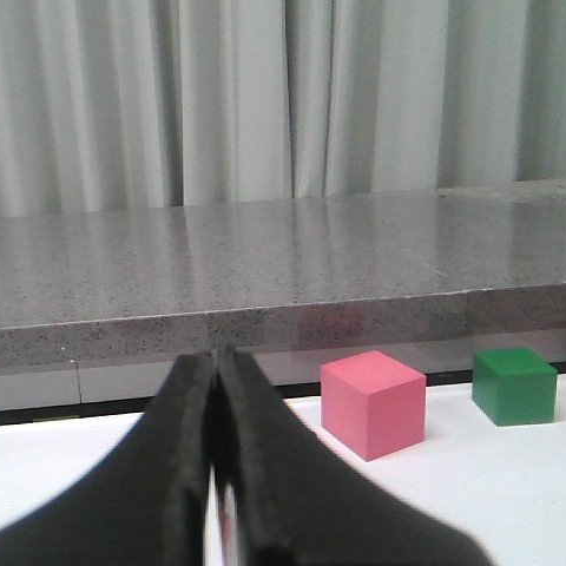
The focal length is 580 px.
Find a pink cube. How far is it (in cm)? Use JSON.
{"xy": [373, 394], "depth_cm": 44.6}
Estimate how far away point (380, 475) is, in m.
0.441
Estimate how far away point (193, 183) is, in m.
1.147
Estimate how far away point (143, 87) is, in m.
1.104
